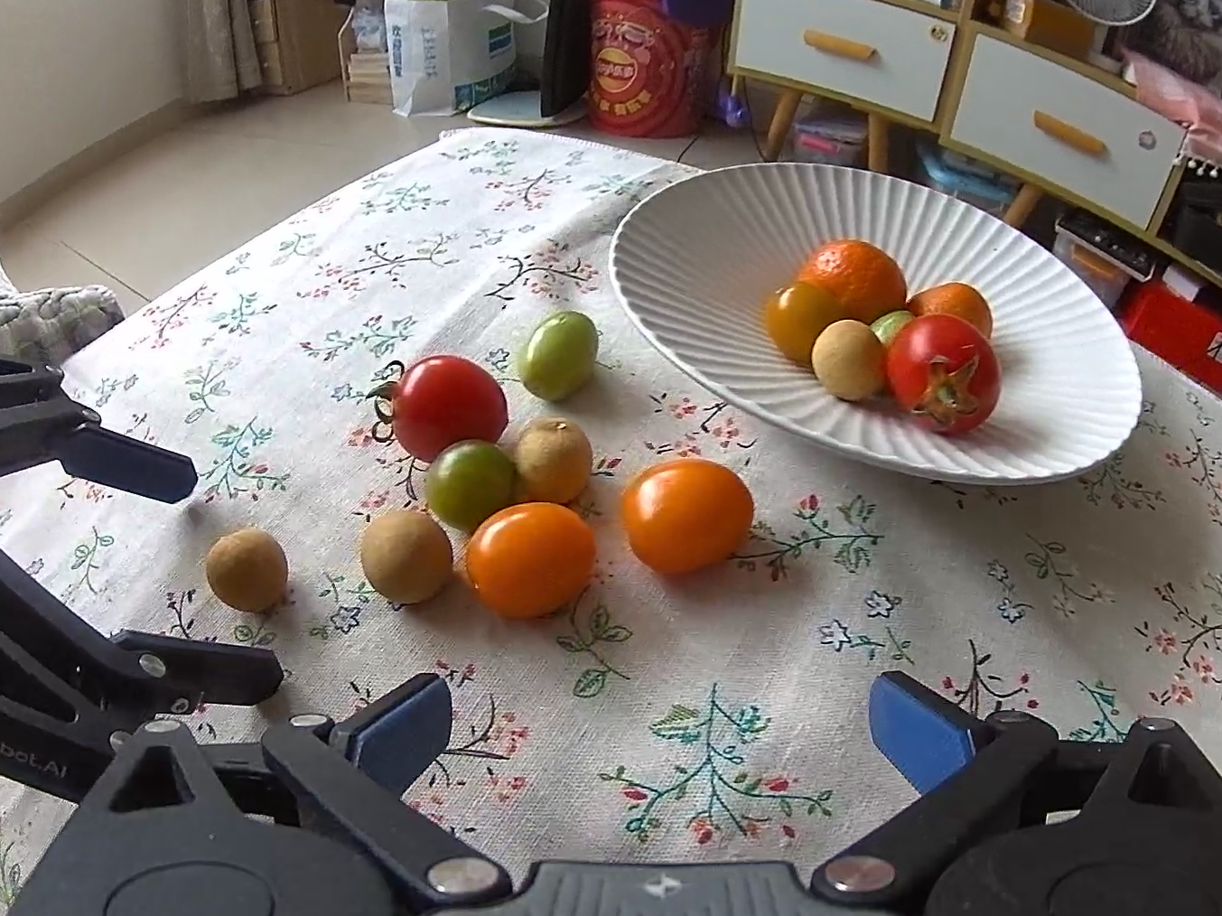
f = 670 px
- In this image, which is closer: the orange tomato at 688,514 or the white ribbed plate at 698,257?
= orange tomato
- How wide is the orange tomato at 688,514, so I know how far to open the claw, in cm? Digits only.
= 4
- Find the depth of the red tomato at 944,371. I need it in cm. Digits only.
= 18
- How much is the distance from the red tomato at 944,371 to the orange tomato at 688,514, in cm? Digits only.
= 9
